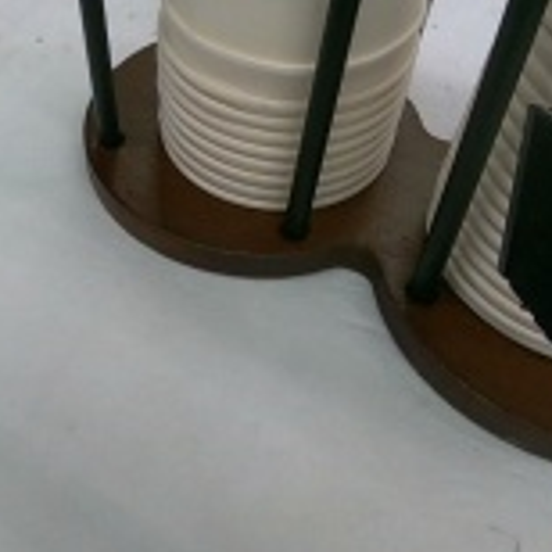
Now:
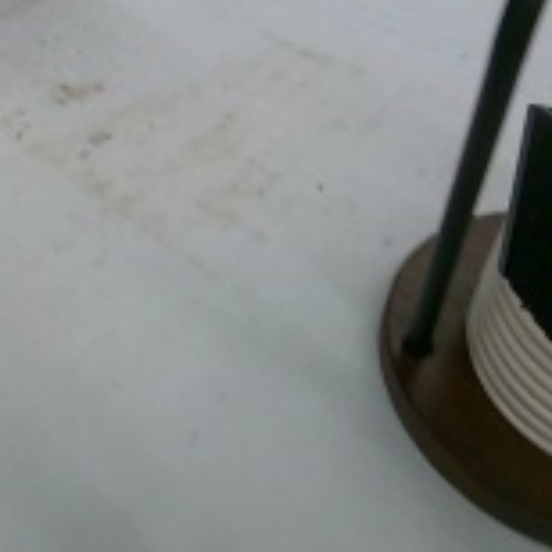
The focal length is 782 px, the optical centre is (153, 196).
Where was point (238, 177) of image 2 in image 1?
out of view
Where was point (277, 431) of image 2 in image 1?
out of view
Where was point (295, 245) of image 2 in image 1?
[14, 88]
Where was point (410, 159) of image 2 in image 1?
[122, 7]
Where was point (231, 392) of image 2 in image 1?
out of view
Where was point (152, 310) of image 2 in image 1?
out of view
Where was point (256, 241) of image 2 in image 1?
out of view
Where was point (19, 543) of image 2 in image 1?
out of view
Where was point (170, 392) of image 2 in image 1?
out of view
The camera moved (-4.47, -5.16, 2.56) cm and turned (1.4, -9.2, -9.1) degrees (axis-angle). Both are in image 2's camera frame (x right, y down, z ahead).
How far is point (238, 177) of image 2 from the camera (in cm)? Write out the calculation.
In image 1: out of view, so can't triangulate
Depth ≈ 27.9 cm
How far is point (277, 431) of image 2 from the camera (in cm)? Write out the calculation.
In image 1: out of view, so can't triangulate
Depth ≈ 21.0 cm
